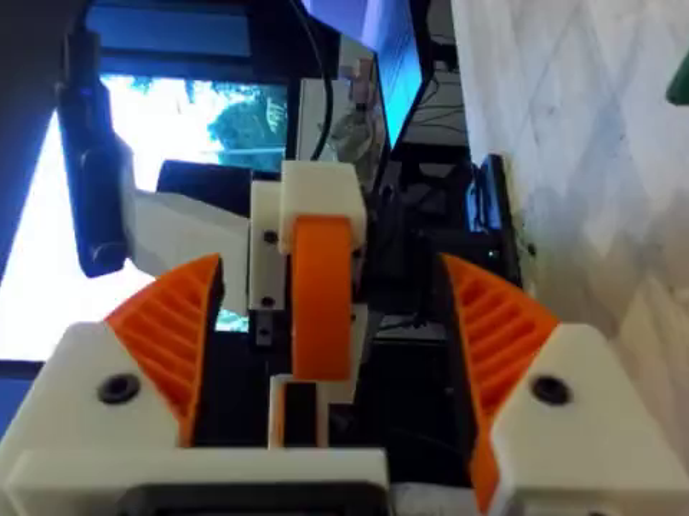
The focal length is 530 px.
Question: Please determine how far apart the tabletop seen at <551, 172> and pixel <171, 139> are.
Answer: Taking depth into account, the tabletop seen at <551, 172> and pixel <171, 139> are 3.1 metres apart.

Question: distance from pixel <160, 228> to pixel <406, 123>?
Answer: Measured point to point, pixel <160, 228> and pixel <406, 123> are 0.7 metres apart.

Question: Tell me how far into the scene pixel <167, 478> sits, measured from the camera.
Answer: Pixel <167, 478> is at a depth of 0.1 metres.

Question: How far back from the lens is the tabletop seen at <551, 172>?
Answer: Looking through the camera, the tabletop seen at <551, 172> is about 0.4 metres away.

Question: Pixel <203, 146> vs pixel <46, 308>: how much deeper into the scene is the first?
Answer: How much farther pixel <203, 146> is than pixel <46, 308> from the camera: 0.7 metres.

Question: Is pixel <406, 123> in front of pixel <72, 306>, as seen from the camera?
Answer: Yes.

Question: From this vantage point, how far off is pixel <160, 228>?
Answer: The image puts pixel <160, 228> at a depth of 0.3 metres.

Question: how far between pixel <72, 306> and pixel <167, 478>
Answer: As the crow flies, pixel <72, 306> to pixel <167, 478> is 2.7 metres.

